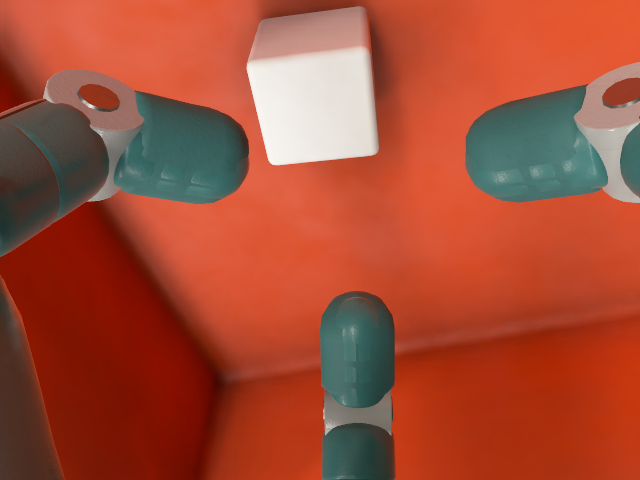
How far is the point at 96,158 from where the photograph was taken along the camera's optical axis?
0.092 metres

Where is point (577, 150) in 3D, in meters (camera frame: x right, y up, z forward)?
(0.041, 0.014, 0.095)

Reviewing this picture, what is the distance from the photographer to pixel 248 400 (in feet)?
1.124

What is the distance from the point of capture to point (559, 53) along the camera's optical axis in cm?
22.2

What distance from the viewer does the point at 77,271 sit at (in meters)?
0.251

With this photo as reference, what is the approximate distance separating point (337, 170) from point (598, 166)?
170 mm

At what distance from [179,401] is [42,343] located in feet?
0.339

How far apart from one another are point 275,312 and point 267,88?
0.513 feet

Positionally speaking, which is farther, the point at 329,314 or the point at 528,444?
the point at 528,444

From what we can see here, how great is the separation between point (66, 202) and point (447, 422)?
0.248 meters

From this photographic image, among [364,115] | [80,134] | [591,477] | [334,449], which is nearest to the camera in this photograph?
[80,134]

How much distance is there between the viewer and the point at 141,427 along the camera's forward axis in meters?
0.272

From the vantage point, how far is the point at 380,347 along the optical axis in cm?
13.8

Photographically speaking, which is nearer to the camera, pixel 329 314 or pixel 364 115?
pixel 329 314

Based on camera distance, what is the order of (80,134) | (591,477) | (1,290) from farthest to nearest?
1. (591,477)
2. (80,134)
3. (1,290)

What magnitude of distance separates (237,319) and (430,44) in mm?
179

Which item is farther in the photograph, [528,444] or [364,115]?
[528,444]

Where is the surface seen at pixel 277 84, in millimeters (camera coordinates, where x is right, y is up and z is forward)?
(-14, 50, 191)

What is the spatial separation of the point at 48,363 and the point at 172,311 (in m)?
0.099

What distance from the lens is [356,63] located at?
185mm

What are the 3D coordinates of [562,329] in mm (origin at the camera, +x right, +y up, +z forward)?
(128, -47, 313)

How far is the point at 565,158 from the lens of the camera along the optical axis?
96mm

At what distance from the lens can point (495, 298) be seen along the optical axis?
12.11 inches
